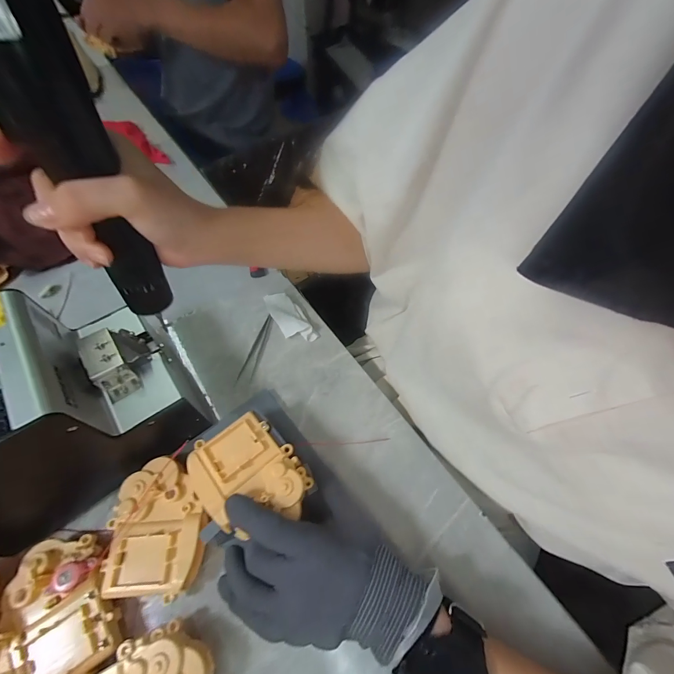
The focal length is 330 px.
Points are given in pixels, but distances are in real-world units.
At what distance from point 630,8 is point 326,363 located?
32.4cm

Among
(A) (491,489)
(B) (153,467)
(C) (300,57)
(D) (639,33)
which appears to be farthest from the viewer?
(C) (300,57)

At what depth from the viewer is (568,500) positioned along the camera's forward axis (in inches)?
7.89

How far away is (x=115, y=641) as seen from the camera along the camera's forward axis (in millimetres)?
237

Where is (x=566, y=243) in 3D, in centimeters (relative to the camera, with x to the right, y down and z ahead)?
(9.9, -4.0, 14.2)

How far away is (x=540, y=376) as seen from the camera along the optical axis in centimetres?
18.3

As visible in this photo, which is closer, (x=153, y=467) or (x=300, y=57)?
(x=153, y=467)

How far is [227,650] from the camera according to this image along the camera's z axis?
254 millimetres

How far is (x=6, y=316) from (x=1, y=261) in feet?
0.88

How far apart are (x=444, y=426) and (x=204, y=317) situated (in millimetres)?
307

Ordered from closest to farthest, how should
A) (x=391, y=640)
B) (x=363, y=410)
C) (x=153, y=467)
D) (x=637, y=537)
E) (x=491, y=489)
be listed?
(x=637, y=537), (x=391, y=640), (x=491, y=489), (x=153, y=467), (x=363, y=410)

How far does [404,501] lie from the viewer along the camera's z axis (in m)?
0.30

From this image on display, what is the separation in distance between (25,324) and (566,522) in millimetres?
390

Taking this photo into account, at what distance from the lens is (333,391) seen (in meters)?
0.36

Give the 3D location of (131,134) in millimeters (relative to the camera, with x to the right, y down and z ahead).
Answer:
(-367, -362, 591)

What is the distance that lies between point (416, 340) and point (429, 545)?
178 millimetres

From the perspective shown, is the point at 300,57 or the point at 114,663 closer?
the point at 114,663

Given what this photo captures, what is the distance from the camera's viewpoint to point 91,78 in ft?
2.34

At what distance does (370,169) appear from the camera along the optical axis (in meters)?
0.25

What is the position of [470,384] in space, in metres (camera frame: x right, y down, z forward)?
(0.096, 0.034, 0.237)

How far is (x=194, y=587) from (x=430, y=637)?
7.46 inches

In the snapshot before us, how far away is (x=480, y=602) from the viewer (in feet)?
0.87

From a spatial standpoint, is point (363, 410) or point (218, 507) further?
point (363, 410)
